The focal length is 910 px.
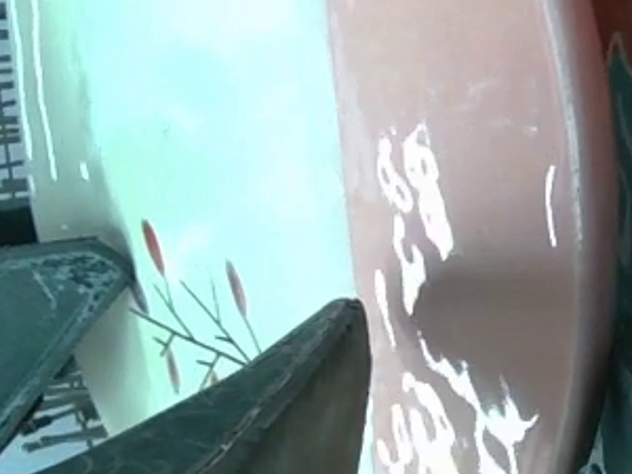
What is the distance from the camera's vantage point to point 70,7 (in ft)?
0.774

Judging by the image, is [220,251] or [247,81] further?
[220,251]

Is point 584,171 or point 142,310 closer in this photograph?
point 584,171

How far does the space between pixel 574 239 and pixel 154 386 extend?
0.152 metres

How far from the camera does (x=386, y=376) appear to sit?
0.168 m

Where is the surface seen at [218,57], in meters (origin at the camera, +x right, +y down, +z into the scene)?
(-0.019, -0.037, 0.196)

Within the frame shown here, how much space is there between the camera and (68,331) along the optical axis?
0.827ft

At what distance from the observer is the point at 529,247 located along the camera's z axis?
12.7cm

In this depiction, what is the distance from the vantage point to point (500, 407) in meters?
0.140

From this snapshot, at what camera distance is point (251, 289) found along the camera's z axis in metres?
0.205

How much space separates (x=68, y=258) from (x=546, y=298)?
0.153 metres

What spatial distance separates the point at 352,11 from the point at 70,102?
0.114 meters

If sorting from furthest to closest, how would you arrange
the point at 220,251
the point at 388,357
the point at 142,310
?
the point at 142,310 > the point at 220,251 > the point at 388,357

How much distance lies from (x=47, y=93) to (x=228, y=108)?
7.5cm

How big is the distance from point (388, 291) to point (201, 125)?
67 mm

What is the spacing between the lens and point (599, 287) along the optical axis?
0.117 meters

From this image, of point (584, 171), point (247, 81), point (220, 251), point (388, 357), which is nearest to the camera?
point (584, 171)

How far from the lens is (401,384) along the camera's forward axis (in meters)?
0.165

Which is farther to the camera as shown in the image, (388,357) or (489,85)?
(388,357)

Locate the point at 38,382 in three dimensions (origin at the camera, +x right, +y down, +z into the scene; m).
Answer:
(-0.070, 0.038, 0.259)

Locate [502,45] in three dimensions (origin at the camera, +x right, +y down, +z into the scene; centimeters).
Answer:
(2.6, -2.7, 12.5)

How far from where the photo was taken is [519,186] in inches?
5.00

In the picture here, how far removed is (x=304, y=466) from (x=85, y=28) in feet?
0.519
